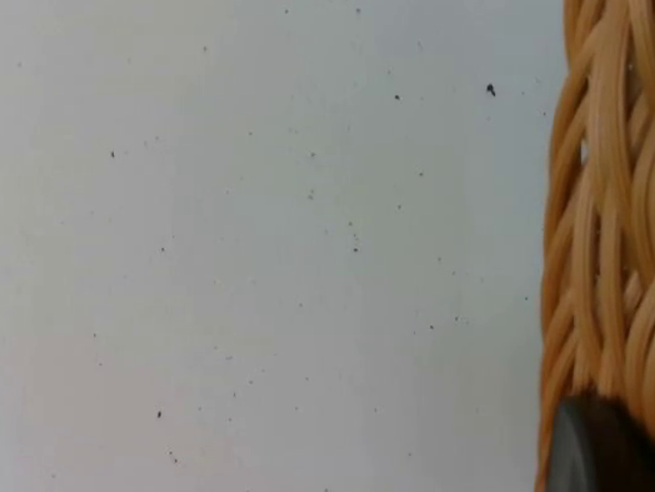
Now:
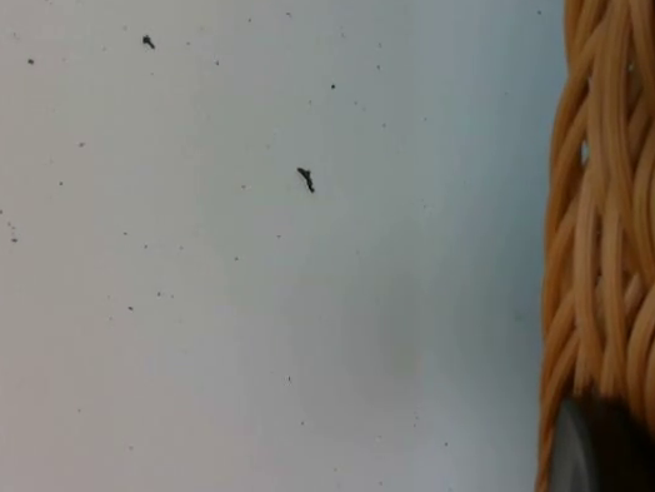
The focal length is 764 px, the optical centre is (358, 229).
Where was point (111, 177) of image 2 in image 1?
[440, 206]
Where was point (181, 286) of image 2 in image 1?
[478, 315]
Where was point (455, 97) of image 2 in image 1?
out of view
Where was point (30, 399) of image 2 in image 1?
[342, 391]
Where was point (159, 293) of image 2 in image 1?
[458, 318]
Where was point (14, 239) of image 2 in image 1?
[356, 248]
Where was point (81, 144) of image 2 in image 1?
[423, 174]
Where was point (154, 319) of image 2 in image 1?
[450, 341]
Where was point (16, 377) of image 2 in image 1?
[336, 368]
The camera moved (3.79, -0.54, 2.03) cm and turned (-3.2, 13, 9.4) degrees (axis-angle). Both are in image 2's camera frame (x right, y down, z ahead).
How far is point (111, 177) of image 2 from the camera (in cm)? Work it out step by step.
Match in image 1: (440, 206)
Lens distortion: small
With the camera's turn undone = (440, 206) rotated by (3.2, -13, -9.4) degrees = (258, 164)
Disparity in x = 258 − 111 = 147 px
Pixels from centre = 258 − 358 = -100 px
Depth = (focal length × move right − pixels from centre × move ahead) / disparity = (764 × 3.79 − (-100) × 2.03) / 147 = (2895.56 − (-203)) / 147 = 3098.56 / 147 = 21.1 cm
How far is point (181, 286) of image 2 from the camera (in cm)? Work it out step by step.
Match in image 1: (478, 315)
Lens distortion: small
With the camera's turn undone = (478, 315) rotated by (3.2, -13, -9.4) degrees = (313, 265)
Disparity in x = 313 − 181 = 132 px
Pixels from centre = 313 − 358 = -45 px
Depth = (focal length × move right − pixels from centre × move ahead) / disparity = (764 × 3.79 − (-45) × 2.03) / 132 = (2895.56 − (-91.35)) / 132 = 2986.91 / 132 = 22.6 cm
